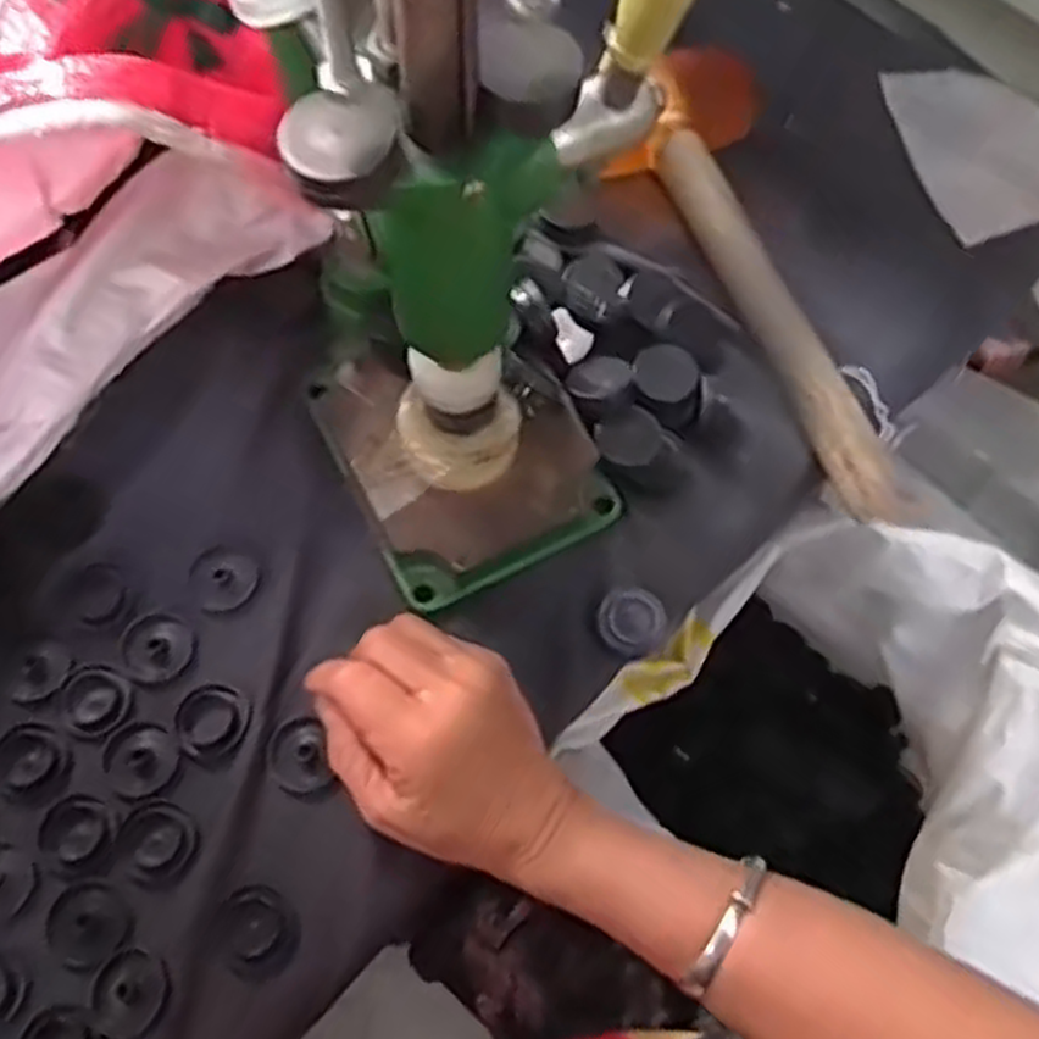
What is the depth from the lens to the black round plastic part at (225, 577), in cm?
46.3
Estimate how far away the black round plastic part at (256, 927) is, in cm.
40.7
